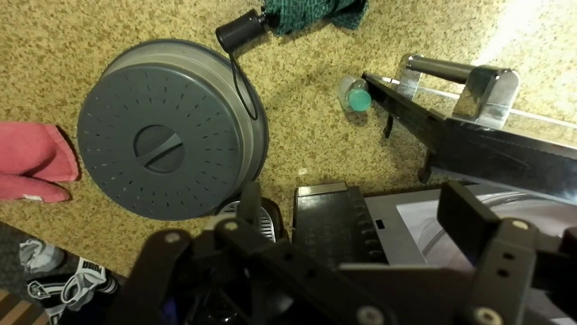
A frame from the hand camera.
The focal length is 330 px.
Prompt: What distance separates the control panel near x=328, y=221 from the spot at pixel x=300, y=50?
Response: 23.5 cm

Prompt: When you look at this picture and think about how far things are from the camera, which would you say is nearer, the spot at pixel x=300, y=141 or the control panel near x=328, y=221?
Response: the control panel near x=328, y=221

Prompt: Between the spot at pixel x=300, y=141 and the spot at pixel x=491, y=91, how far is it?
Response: 30.8 cm

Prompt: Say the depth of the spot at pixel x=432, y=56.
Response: 45.2 cm

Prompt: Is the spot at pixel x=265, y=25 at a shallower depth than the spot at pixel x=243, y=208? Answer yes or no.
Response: no

